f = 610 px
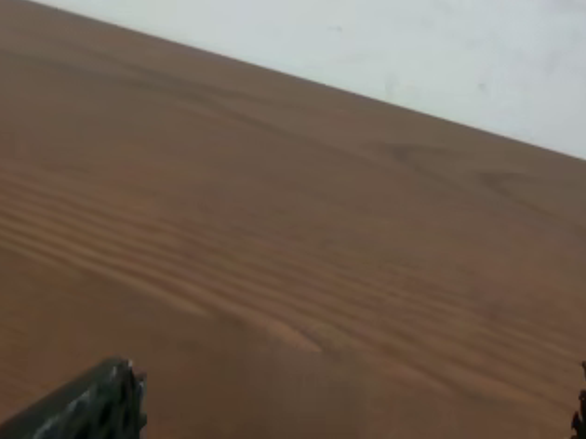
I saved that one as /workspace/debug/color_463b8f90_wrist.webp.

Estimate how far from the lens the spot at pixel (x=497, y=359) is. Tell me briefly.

Depth: 34.2 cm.

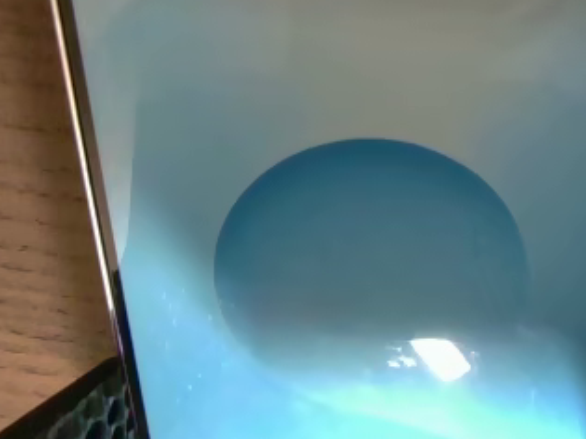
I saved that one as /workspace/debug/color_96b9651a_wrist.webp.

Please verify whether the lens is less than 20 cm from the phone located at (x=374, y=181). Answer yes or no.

yes

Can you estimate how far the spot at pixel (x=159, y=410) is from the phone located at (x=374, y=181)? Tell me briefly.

Just about 4.7 cm.

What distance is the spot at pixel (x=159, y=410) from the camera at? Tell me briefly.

Estimated at 9.1 cm.

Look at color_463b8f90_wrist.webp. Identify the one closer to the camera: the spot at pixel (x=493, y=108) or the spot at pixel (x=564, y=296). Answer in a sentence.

That would be the spot at pixel (x=564, y=296).

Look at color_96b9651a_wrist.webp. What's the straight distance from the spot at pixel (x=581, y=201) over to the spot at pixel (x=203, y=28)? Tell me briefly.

Just about 4.9 cm.

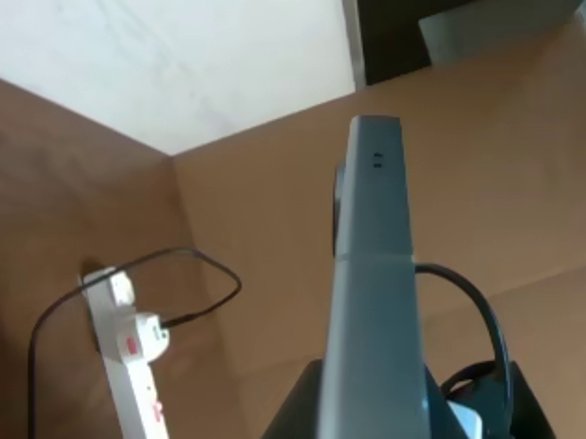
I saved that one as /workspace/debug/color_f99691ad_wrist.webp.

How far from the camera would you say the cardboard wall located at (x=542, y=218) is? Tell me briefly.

Roughly 98.7 cm from the viewpoint.

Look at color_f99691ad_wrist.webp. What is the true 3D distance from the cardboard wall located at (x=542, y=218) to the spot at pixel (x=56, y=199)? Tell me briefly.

Estimated: 74.1 cm.

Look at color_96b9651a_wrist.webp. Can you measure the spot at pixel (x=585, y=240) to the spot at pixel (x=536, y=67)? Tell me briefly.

Straight line: 2.3 cm.

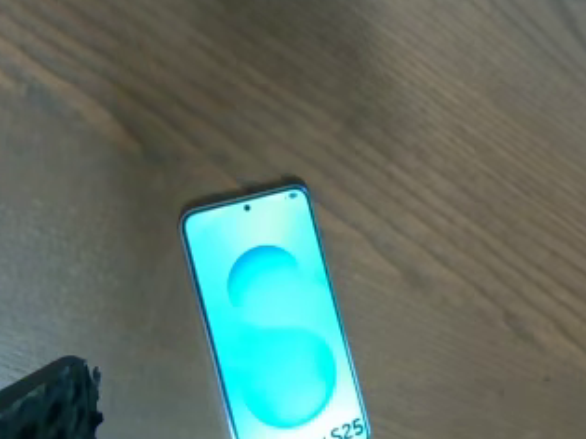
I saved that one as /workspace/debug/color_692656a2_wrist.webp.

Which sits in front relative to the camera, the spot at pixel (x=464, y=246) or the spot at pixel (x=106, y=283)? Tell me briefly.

The spot at pixel (x=106, y=283).

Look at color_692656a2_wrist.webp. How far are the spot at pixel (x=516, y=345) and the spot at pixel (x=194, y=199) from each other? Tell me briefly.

Around 22.2 cm, point to point.

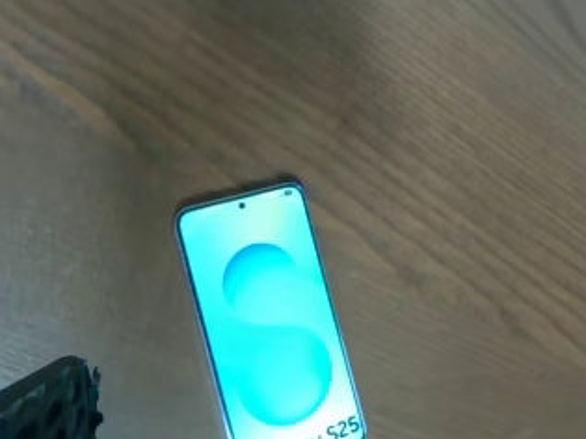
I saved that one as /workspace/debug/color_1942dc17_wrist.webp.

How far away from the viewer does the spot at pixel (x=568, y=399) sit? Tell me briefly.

39.2 cm from the camera.

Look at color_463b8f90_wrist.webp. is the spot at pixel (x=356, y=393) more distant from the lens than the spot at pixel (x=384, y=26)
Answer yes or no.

no

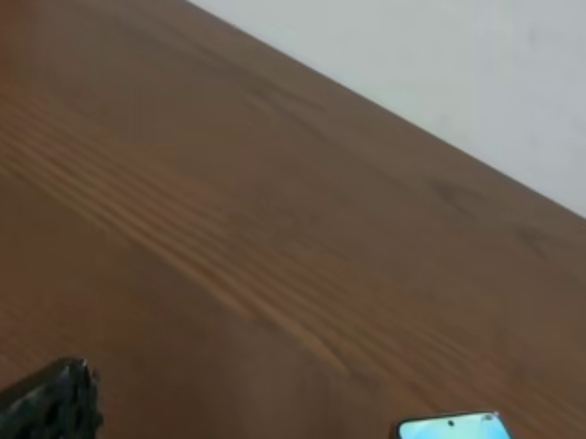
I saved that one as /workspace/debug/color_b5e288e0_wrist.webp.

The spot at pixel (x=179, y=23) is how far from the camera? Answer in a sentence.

The depth is 60.2 cm.

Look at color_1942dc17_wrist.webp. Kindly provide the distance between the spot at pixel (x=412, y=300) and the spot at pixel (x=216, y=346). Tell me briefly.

11.9 cm or so.

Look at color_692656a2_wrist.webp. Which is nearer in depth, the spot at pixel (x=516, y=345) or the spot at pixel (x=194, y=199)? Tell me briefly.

The spot at pixel (x=194, y=199).

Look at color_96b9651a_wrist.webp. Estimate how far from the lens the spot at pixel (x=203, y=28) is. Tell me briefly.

About 6.6 cm.

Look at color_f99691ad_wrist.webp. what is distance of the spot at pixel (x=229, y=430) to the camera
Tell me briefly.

Maybe 98.6 cm.

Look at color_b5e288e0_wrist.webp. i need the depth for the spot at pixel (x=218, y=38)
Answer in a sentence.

It's roughly 61.0 cm from the lens.

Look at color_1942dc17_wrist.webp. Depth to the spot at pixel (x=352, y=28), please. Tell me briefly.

35.7 cm, roughly.

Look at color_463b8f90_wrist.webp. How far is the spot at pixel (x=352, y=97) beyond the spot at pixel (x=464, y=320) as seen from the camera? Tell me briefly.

Around 24.2 cm deeper.

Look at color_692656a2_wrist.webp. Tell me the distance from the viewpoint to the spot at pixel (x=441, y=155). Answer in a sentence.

It's roughly 37.1 cm from the lens.

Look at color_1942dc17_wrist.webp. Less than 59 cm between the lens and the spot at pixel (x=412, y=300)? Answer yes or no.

yes

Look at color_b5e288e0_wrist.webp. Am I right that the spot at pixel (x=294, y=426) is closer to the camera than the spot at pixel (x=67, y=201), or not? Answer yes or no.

yes

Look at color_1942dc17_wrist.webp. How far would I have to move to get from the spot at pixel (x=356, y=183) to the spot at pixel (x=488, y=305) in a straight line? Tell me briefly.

About 11.8 cm apart.

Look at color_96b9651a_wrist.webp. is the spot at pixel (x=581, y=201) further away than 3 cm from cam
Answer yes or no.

yes

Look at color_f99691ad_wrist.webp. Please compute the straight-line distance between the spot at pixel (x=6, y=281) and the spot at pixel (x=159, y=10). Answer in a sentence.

That's roughly 28.6 cm.

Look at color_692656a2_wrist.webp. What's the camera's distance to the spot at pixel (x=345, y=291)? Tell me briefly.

34.1 cm.

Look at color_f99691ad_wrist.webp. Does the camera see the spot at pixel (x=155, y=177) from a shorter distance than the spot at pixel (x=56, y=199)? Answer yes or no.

no

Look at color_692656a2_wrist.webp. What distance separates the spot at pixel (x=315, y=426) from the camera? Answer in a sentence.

I'd estimate 32.0 cm.

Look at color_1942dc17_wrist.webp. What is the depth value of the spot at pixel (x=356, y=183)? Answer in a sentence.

It's roughly 34.9 cm from the lens.

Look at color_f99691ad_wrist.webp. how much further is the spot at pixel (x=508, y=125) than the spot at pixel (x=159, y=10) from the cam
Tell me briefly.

About 40.4 cm further away.

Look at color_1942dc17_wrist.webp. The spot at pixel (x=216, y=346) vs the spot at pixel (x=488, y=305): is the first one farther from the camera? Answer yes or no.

no

